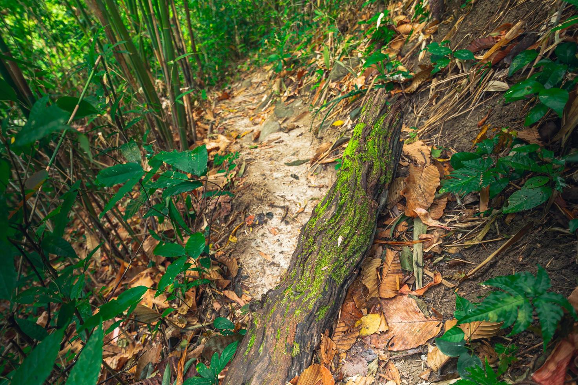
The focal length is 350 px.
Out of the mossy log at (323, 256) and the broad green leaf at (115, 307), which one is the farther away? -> mossy log
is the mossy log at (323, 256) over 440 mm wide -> No.
